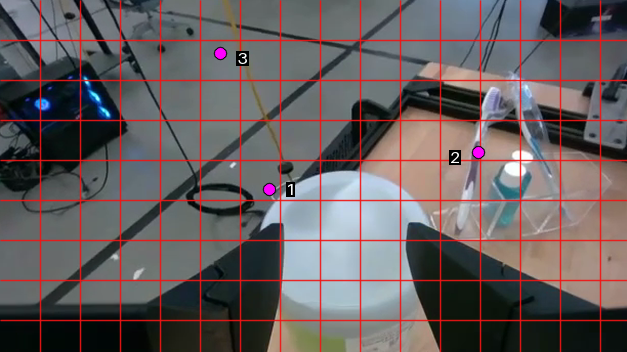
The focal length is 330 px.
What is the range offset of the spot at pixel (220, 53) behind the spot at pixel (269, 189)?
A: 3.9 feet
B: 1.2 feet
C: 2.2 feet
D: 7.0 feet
A

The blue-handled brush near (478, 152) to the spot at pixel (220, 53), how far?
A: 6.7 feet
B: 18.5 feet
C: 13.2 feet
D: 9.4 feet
D

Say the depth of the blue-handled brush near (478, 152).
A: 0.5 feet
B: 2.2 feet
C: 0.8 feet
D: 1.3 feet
D

